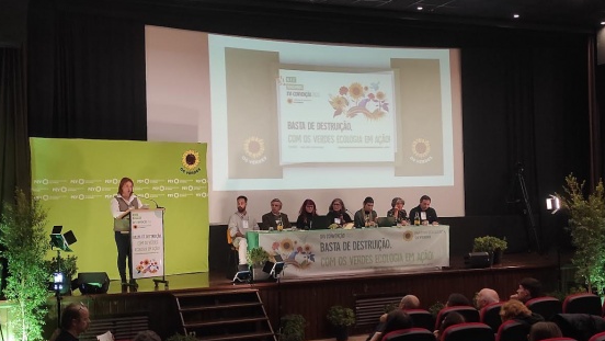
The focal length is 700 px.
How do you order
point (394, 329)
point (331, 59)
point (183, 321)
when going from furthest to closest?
point (331, 59) → point (183, 321) → point (394, 329)

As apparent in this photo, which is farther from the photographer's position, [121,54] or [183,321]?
[121,54]

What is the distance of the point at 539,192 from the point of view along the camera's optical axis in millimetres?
12554

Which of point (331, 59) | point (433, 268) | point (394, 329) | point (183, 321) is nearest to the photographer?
point (394, 329)

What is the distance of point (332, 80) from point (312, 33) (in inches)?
31.9

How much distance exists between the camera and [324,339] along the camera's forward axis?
813 centimetres

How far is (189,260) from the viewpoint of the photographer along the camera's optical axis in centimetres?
959

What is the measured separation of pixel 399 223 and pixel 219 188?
2647mm

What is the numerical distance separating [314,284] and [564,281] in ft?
13.1

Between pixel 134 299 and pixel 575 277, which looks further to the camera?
pixel 575 277

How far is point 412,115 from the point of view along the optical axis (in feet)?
37.6

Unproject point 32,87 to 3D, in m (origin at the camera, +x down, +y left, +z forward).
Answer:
(-1.08, 3.49, 9.02)

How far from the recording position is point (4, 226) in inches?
268

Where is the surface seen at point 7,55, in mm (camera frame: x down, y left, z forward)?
(-1425, 3659, 8662)

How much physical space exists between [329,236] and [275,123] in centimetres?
268

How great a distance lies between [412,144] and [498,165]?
75.8 inches

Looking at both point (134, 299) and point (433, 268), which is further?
point (433, 268)

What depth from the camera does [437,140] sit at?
11703 mm

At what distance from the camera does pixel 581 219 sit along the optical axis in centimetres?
948

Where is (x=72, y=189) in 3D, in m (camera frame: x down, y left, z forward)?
(0.23, 2.89, 8.77)

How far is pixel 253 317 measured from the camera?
7.63 m

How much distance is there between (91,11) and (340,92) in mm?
3843

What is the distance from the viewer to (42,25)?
361 inches
